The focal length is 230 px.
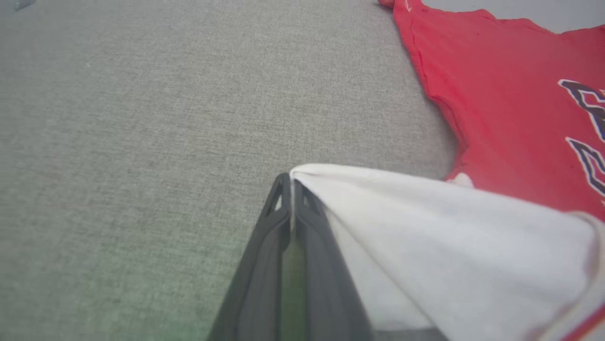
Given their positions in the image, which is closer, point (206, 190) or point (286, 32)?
point (206, 190)

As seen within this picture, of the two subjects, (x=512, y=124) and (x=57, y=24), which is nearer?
(x=512, y=124)

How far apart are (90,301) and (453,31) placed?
0.324 meters

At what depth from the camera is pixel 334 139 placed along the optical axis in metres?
0.132

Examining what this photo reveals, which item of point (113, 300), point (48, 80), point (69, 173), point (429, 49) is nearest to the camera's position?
point (113, 300)

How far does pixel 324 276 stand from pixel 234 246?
0.161 ft

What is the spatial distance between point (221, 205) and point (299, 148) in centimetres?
5.0

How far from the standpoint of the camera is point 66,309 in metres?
0.080

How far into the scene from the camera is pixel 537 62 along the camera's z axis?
0.201 meters

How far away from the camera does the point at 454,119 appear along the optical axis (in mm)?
140

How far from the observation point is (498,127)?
149 mm

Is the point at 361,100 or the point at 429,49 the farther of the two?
the point at 429,49

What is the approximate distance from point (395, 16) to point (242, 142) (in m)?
0.220

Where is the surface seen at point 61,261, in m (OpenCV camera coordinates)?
(-0.097, 0.040, 0.088)

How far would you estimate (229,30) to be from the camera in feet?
0.641

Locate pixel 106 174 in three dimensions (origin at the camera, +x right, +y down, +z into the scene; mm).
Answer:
(-95, 5, 109)

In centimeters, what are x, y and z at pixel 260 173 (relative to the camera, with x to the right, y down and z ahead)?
(-2.1, 0.5, 11.6)

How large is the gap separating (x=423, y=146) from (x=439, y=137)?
0.047ft

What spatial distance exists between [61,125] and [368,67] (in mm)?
199

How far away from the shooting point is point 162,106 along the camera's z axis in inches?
5.34

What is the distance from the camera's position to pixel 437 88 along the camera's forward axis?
6.26 inches

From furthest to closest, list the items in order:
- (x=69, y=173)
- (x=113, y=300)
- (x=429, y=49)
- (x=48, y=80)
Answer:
(x=429, y=49), (x=48, y=80), (x=69, y=173), (x=113, y=300)

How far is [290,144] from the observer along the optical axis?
12.7cm
